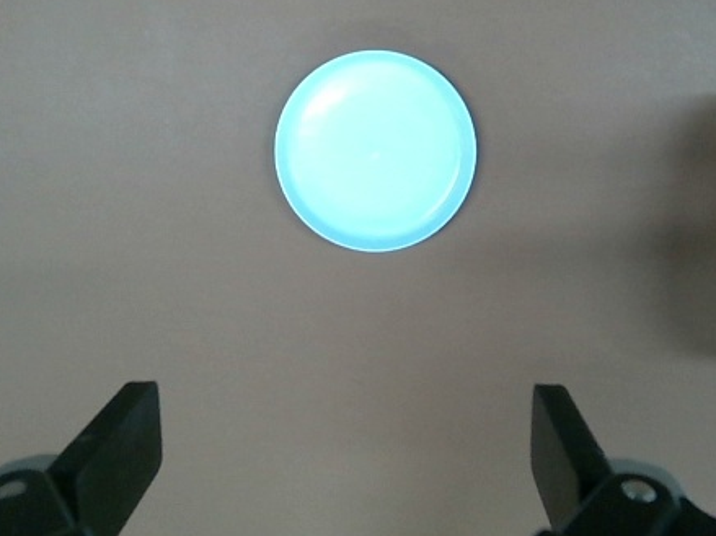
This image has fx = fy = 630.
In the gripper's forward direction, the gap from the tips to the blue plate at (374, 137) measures 17.1 in.
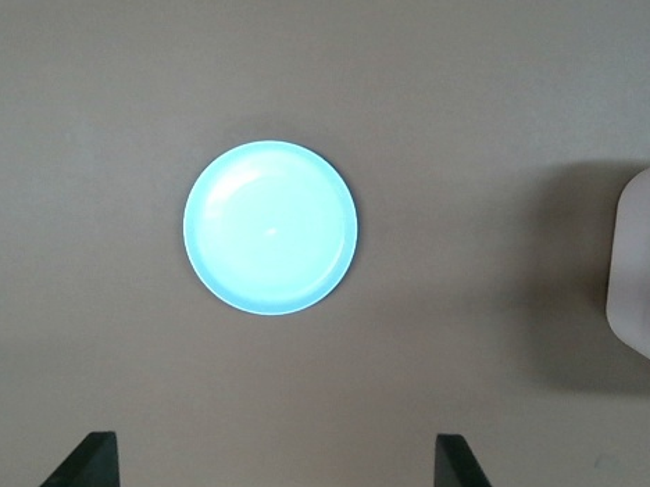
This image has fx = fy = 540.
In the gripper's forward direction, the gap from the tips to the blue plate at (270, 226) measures 16.7 in.
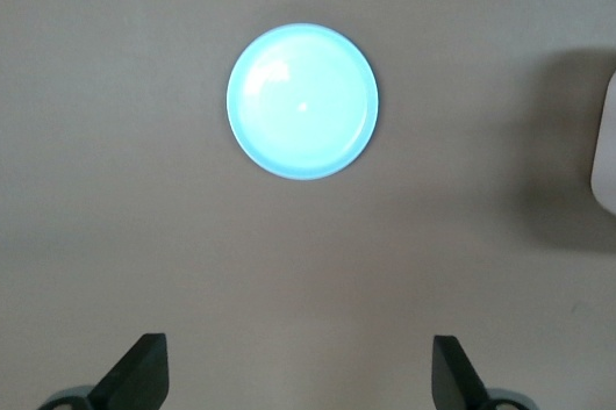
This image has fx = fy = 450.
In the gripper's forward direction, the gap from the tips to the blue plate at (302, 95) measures 16.0 in.
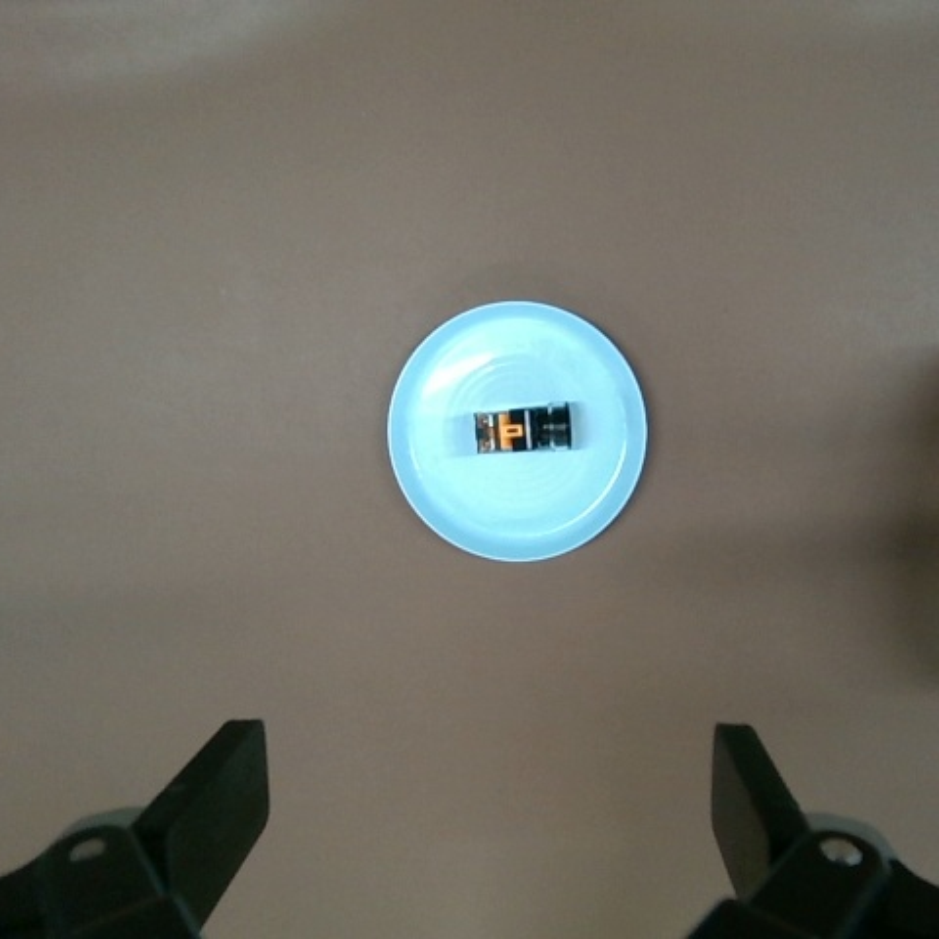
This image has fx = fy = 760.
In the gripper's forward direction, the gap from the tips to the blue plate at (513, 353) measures 15.4 in.
